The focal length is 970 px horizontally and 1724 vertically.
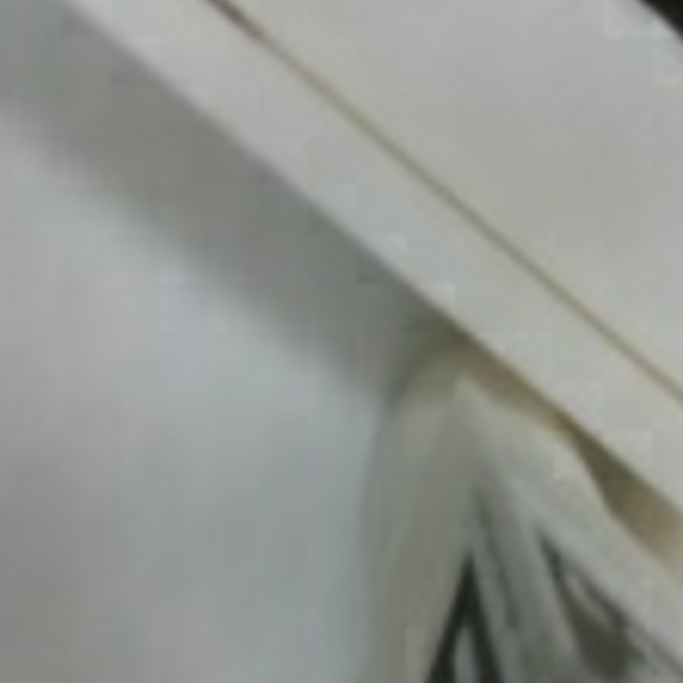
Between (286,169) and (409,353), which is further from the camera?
(409,353)

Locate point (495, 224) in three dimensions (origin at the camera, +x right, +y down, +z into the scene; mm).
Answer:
(18, -8, 113)

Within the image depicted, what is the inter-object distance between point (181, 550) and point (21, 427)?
2.4cm

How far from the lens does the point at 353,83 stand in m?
0.110

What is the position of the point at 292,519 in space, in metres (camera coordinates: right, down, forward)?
(-0.007, 0.015, 0.142)

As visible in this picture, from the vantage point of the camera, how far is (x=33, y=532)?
0.142 meters

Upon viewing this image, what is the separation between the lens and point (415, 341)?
139 mm

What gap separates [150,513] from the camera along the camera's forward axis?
0.465 feet

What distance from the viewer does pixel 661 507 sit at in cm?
12.0

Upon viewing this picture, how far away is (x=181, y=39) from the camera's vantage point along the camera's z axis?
109mm

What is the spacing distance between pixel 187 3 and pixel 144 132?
28 millimetres

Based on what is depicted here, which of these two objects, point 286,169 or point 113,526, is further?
point 113,526

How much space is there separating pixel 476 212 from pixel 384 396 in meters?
0.032

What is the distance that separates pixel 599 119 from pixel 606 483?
2.6cm

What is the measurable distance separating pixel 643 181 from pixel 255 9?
46mm

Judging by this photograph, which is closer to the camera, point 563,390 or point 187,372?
point 563,390

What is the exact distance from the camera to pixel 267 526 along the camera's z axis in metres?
0.142

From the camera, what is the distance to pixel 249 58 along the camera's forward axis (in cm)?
11.0

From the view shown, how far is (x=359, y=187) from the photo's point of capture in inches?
4.40

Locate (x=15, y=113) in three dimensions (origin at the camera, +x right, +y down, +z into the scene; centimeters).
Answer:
(-4.3, -1.7, 13.5)
